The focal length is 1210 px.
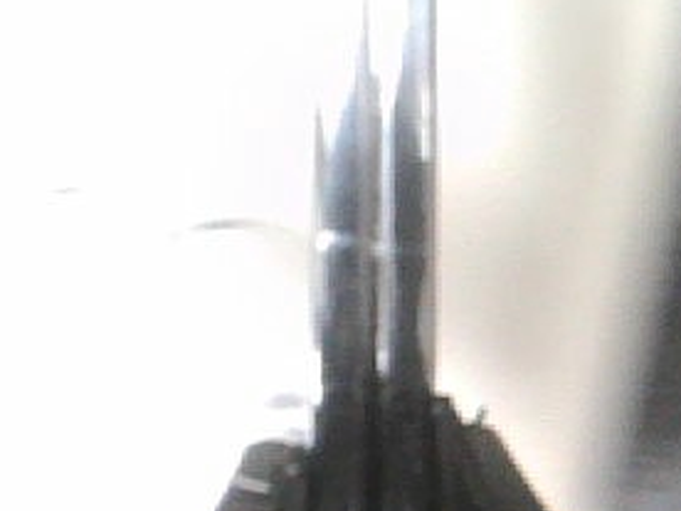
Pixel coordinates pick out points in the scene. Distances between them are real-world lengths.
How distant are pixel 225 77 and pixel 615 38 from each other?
0.052m

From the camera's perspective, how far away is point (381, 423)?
4.70 inches

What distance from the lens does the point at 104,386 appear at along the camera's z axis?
180 millimetres

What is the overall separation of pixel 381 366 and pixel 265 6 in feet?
0.201

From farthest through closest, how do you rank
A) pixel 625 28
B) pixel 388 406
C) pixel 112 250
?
pixel 112 250 > pixel 625 28 > pixel 388 406

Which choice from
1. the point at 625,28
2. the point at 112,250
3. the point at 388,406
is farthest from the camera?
the point at 112,250

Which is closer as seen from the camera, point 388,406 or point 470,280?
point 388,406

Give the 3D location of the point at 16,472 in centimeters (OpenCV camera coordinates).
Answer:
(-4.9, 3.3, 18.6)

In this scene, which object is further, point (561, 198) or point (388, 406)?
point (561, 198)

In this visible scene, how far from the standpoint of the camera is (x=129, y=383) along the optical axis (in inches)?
7.04

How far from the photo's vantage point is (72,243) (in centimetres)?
17.4

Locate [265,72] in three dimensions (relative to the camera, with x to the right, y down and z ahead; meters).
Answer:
(-0.010, -0.025, 0.162)

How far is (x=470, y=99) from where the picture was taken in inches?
6.23

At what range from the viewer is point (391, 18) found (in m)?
0.115

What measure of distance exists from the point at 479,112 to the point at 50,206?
0.204 feet

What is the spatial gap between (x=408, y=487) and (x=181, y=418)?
6.6cm

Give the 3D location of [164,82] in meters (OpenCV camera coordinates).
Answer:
(-0.024, -0.024, 0.165)

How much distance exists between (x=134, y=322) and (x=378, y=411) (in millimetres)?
66

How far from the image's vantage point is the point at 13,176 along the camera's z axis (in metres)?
0.172

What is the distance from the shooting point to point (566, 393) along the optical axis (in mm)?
167

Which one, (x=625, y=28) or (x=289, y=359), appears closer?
(x=625, y=28)

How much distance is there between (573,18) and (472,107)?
17 mm

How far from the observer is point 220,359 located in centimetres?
17.5
